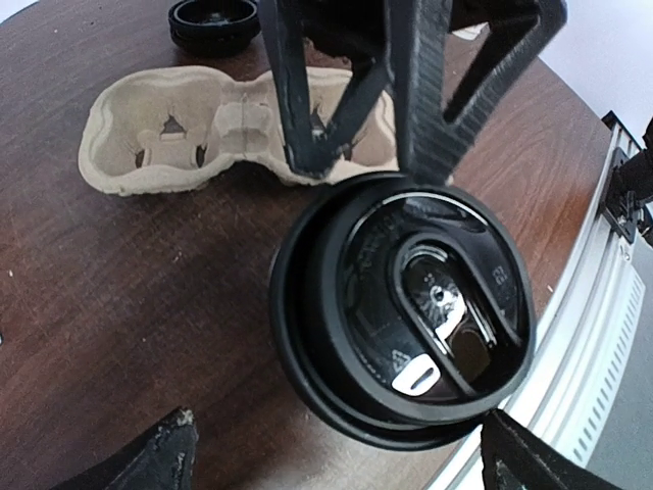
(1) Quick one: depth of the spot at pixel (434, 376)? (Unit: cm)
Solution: 8.1 centimeters.
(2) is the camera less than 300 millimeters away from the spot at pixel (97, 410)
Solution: Yes.
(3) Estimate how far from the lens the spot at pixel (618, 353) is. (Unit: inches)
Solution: 10.0 inches.
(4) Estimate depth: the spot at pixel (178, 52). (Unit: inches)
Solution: 10.5 inches.
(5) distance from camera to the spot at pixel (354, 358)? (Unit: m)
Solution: 0.076 meters.
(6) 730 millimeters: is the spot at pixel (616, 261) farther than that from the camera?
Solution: No.
